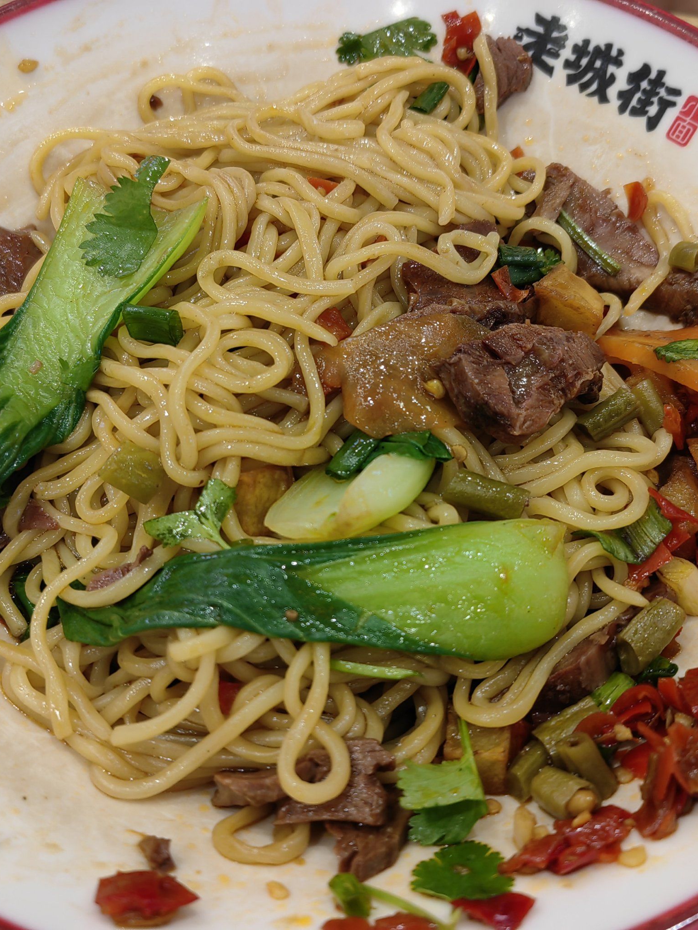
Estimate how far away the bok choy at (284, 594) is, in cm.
16.6
